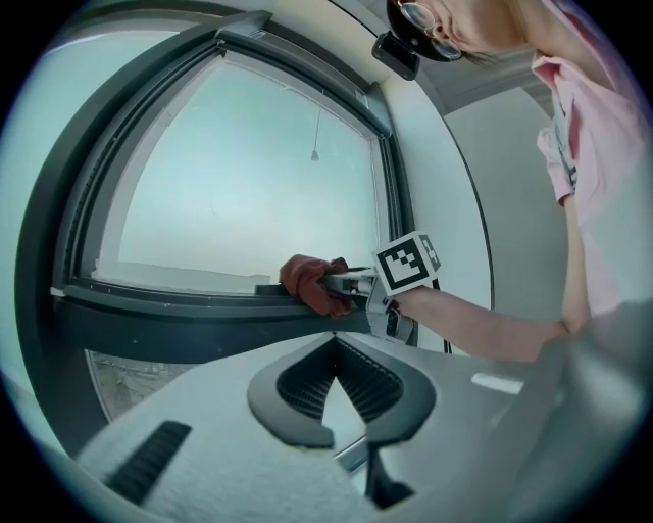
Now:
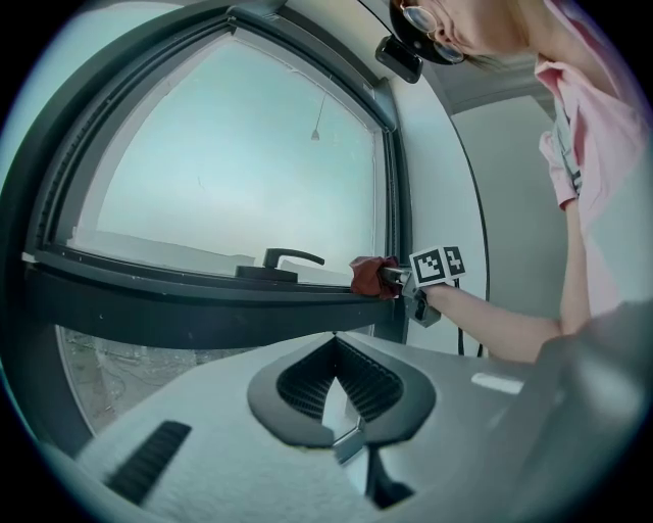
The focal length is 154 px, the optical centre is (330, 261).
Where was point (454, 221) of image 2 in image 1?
[456, 221]
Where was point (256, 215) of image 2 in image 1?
[268, 236]
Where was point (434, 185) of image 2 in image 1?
[433, 187]
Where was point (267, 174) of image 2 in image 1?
[274, 196]
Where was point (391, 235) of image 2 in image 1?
hidden
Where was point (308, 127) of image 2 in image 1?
[306, 143]
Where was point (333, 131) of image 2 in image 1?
[330, 146]
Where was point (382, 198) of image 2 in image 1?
[383, 205]
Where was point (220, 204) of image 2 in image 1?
[235, 229]
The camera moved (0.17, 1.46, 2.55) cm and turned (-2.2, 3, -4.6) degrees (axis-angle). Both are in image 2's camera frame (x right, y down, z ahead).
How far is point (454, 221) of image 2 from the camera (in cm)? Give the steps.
In image 1: (456, 221)
Lens distortion: too large to triangulate
Estimated depth ≈ 45.6 cm
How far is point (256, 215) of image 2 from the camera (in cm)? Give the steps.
In image 1: (268, 236)
Lens distortion: small
With the camera's turn undone = (268, 236) rotated by (2.2, -3, 4.6) degrees = (260, 224)
Parallax in y = 224 - 215 = 9 px, too small to triangulate
Estimated depth ≈ 28.9 cm
